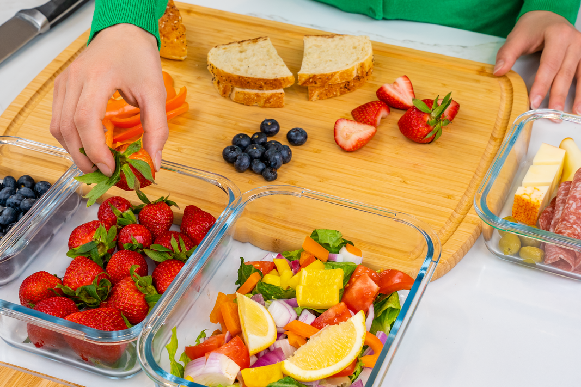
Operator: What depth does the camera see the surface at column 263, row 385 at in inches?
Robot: 25.2
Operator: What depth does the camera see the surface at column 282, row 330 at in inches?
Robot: 26.9
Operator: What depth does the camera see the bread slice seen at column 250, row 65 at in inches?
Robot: 36.6
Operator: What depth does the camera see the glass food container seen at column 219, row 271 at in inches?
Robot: 29.8
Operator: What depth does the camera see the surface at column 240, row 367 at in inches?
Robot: 25.7
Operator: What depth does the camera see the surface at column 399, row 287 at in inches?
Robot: 27.7
